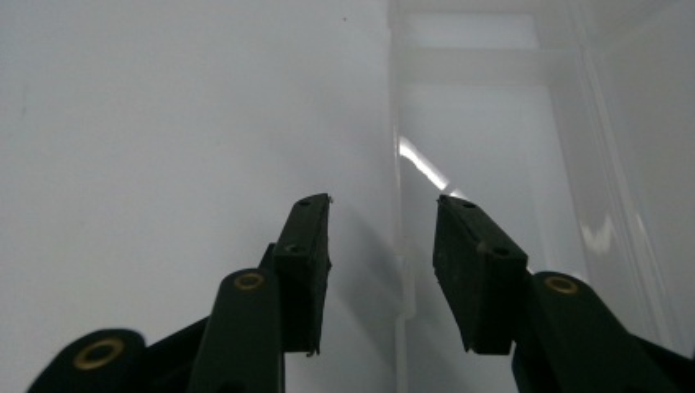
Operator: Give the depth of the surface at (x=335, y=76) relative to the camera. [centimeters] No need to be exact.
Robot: 16
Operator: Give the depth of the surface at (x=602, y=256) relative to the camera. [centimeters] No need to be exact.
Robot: 13
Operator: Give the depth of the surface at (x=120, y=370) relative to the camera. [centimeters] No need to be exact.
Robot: 5
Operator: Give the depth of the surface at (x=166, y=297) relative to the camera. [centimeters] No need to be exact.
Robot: 12
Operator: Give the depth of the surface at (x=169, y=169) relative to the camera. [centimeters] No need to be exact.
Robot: 14
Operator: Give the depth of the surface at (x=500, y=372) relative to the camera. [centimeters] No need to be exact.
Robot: 11
